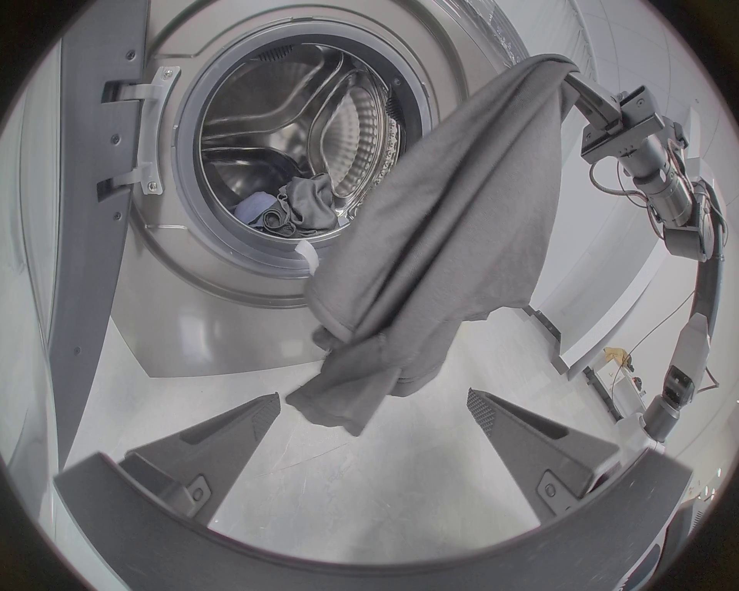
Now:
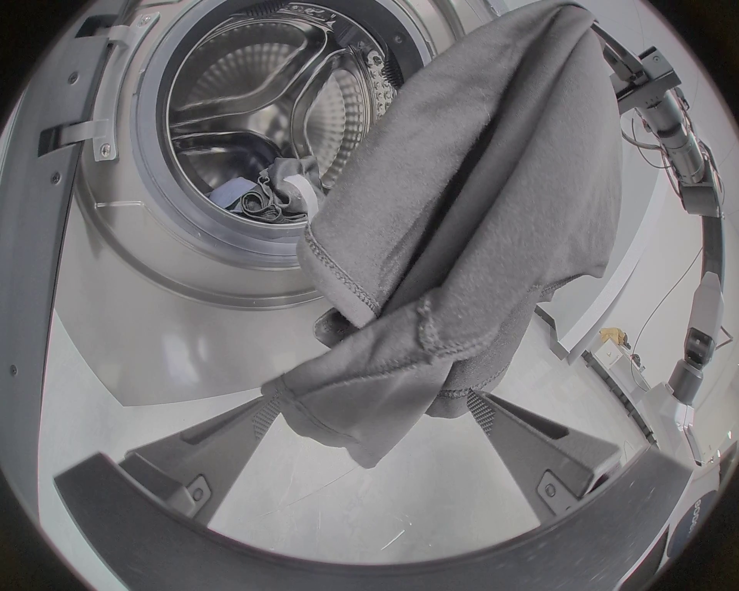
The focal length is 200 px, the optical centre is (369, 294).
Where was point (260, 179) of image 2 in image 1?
[279, 196]
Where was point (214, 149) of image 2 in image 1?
[238, 162]
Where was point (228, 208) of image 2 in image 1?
[251, 223]
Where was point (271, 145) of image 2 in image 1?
[290, 160]
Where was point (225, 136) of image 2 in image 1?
[249, 150]
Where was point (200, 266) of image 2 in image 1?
[230, 275]
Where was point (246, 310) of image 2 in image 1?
[263, 307]
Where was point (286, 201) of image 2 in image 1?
[300, 219]
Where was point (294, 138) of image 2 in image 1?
[310, 154]
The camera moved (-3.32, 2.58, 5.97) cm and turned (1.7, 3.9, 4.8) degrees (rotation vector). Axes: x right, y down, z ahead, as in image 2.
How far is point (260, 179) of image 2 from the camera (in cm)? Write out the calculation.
Same point in image 1: (279, 196)
Lens distortion: too large to triangulate
Estimated depth ≈ 27.7 cm
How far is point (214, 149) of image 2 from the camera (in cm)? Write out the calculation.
Same point in image 1: (238, 162)
Lens distortion: too large to triangulate
Estimated depth ≈ 28.1 cm
